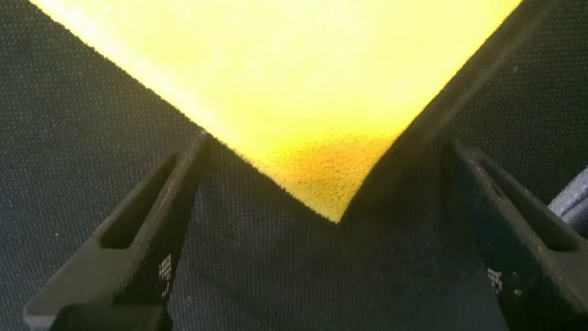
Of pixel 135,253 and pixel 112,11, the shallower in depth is pixel 135,253.
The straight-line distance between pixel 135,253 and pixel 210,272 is three inches.
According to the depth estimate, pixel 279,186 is five inches from the camera.
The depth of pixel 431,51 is five inches.
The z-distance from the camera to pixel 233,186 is five inches.
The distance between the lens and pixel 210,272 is six inches.
